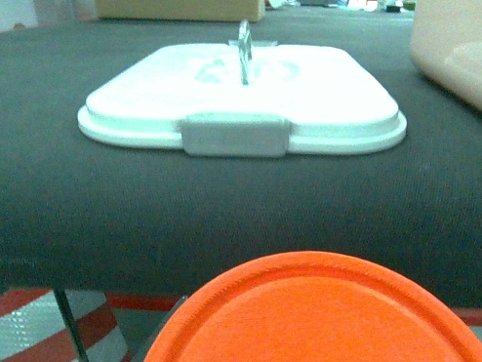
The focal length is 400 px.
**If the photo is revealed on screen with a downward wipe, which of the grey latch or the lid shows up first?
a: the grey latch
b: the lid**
a: the grey latch

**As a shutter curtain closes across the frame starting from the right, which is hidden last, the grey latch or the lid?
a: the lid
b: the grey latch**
b: the grey latch

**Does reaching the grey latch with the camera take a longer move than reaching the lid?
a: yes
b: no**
a: yes

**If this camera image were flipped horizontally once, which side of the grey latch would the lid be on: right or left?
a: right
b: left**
b: left

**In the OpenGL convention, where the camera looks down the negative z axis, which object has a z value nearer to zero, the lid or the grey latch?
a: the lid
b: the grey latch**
a: the lid

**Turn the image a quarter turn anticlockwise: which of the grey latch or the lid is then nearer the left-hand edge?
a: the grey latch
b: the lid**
a: the grey latch

